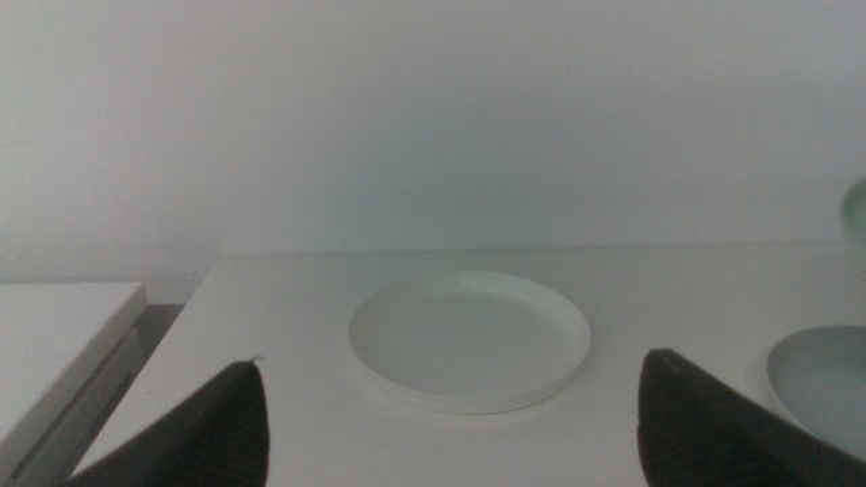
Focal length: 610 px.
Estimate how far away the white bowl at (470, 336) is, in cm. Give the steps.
Physical size ≈ 17.9 cm
Edges: (351, 342), (590, 342)
Size in the image = 590 − 351 = 239 px
Distance = focal length × physical size / size in the image = 610 × 17.9 / 239 = 45.7 cm
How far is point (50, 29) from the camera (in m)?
0.547
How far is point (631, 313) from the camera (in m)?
0.518
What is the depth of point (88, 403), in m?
0.461
